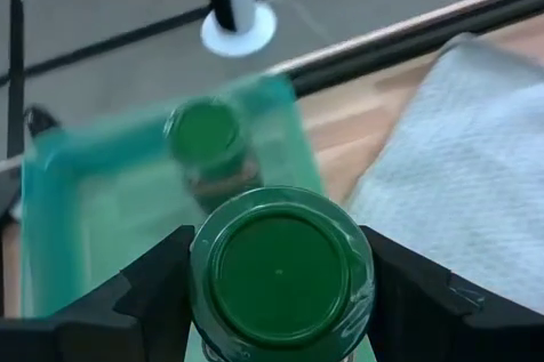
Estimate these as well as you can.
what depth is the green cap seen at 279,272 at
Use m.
Around 0.087 metres
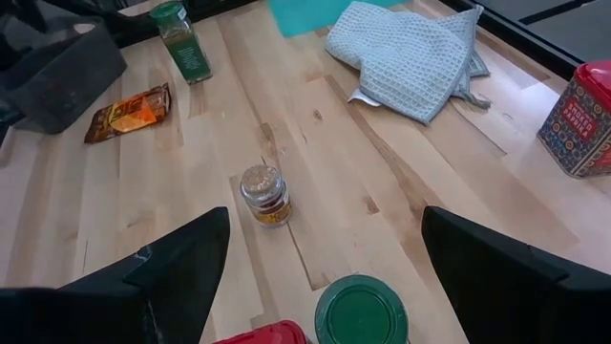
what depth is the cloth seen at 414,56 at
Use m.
Around 0.388 metres
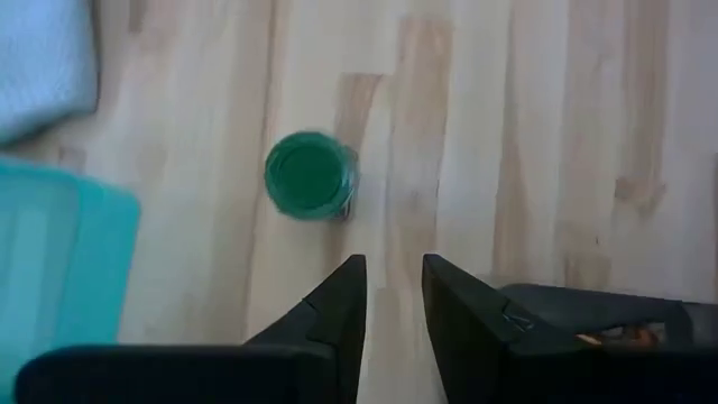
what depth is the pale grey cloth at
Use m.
Around 0.272 metres
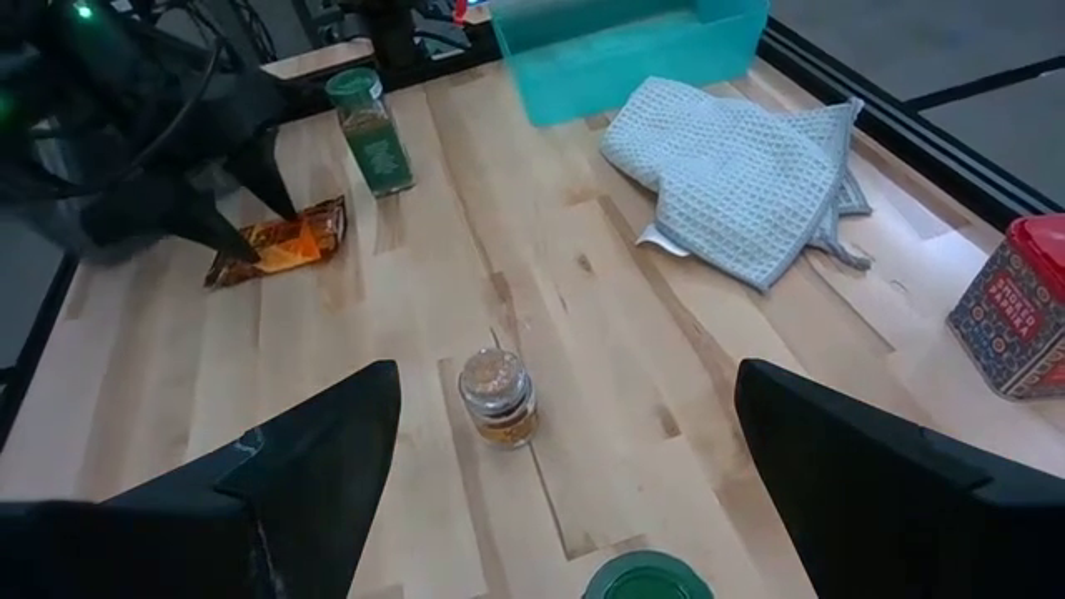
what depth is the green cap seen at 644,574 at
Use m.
Around 0.177 metres
